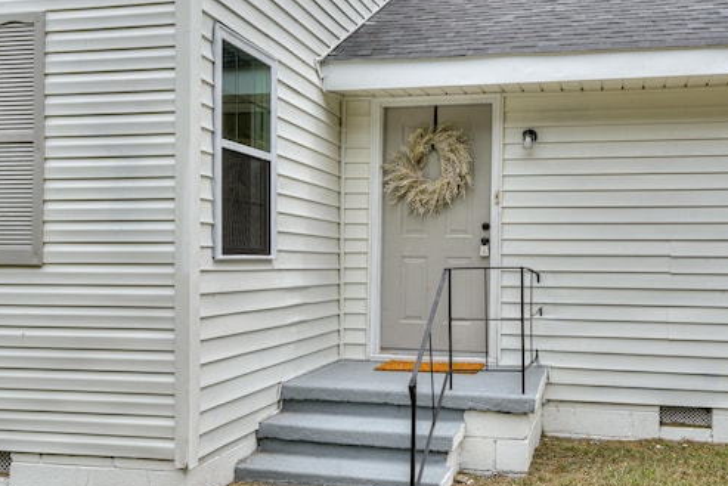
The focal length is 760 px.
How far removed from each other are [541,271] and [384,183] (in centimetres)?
140

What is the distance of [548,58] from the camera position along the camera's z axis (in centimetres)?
522

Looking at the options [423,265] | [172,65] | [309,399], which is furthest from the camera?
[423,265]

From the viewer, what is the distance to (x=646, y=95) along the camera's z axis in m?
5.48

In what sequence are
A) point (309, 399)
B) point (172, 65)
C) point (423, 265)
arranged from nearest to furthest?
1. point (172, 65)
2. point (309, 399)
3. point (423, 265)

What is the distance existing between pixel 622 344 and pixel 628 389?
0.33 metres

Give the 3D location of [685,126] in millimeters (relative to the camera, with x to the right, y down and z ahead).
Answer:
(2316, -839, 5404)

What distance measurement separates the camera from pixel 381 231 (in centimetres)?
605

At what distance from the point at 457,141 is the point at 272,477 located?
2.89 meters

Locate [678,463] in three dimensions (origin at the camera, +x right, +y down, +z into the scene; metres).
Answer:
(2.00, 1.40, 4.75)

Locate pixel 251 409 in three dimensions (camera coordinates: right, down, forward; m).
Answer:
(-0.67, 1.00, 4.59)

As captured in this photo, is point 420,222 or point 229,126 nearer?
point 229,126

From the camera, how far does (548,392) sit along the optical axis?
5595 millimetres

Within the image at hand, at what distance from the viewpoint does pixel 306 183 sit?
17.6ft

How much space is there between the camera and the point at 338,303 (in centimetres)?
602

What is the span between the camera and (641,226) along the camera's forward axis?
17.9 ft

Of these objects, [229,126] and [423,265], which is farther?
[423,265]

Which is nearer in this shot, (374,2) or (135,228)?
(135,228)

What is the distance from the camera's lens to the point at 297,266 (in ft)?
17.1

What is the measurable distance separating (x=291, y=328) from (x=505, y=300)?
5.49 ft

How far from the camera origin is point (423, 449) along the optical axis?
4411 mm

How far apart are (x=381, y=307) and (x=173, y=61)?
109 inches

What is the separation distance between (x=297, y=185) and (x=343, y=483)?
2.01 meters
